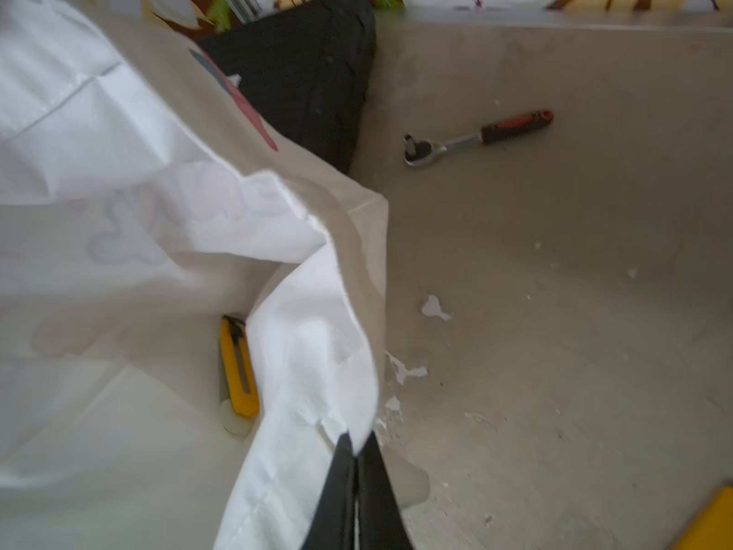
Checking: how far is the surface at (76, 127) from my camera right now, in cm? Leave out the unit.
9.1
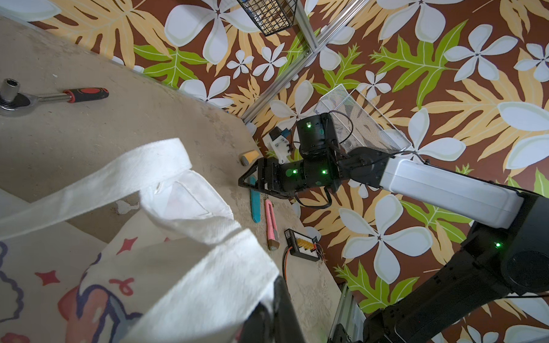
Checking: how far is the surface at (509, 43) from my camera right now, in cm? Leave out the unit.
55.0
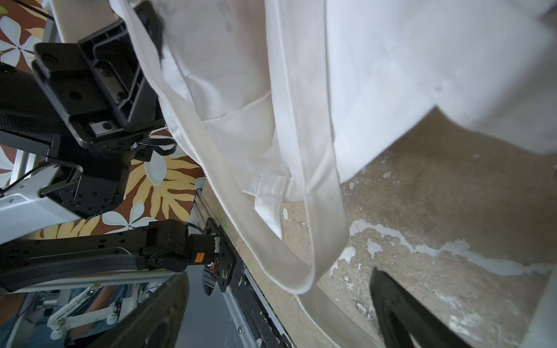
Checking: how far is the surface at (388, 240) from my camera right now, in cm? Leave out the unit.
18.5
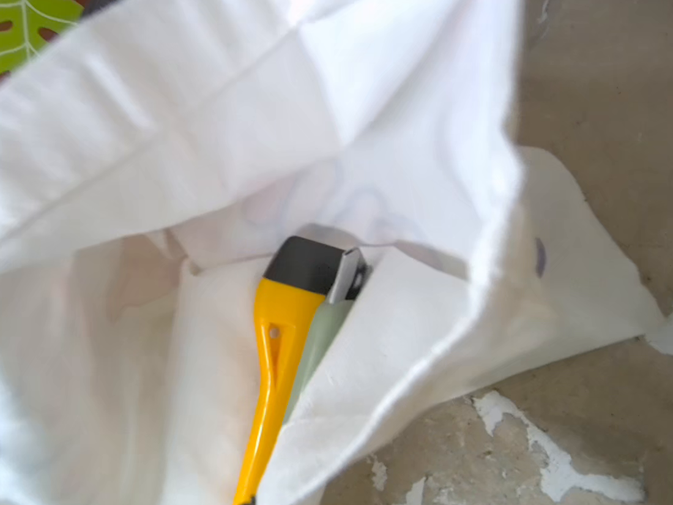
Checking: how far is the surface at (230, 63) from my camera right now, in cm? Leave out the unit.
7.6
